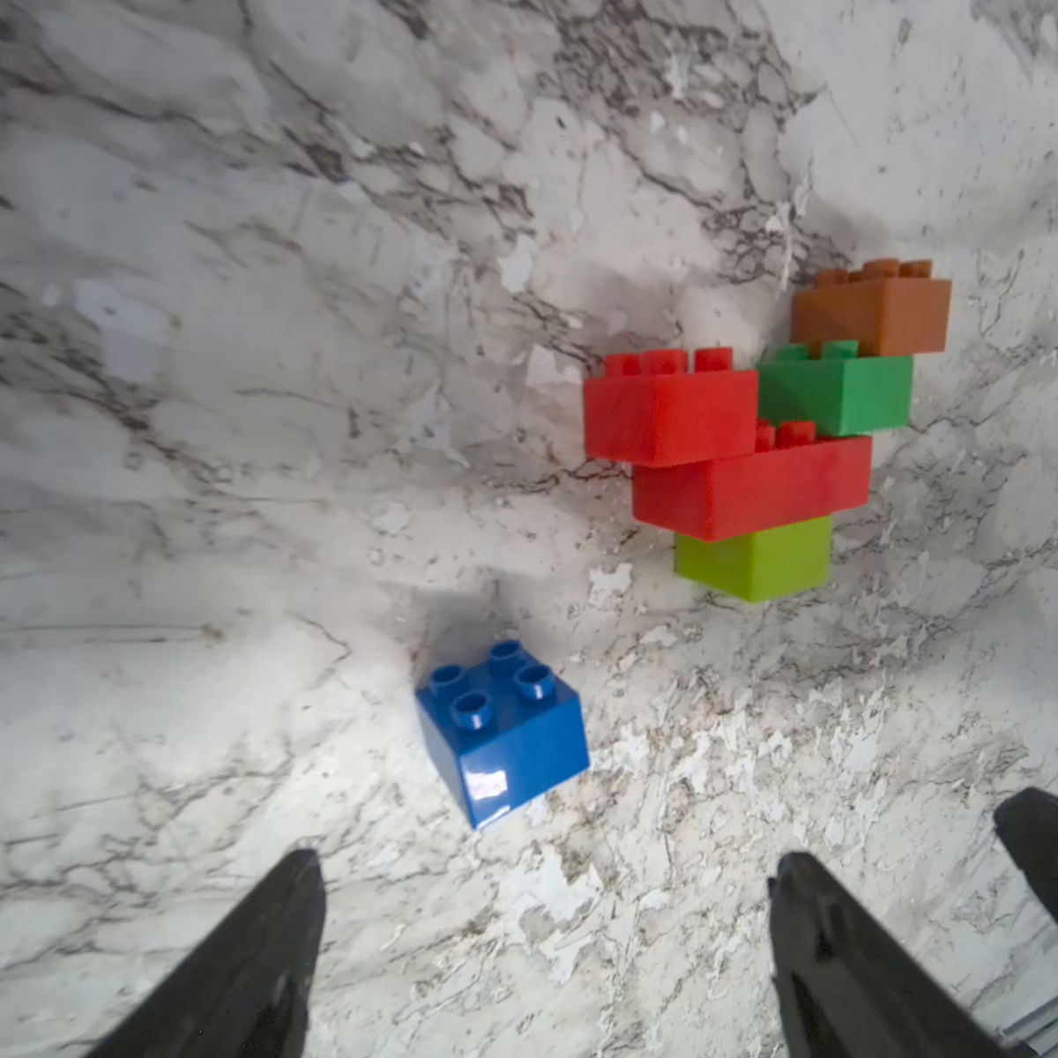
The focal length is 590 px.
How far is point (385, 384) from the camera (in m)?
0.13
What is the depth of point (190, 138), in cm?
10.9
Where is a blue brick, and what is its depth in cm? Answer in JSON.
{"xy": [497, 711], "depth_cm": 13.7}
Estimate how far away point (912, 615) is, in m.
0.26
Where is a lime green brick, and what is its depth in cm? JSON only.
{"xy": [768, 563], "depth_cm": 15.9}
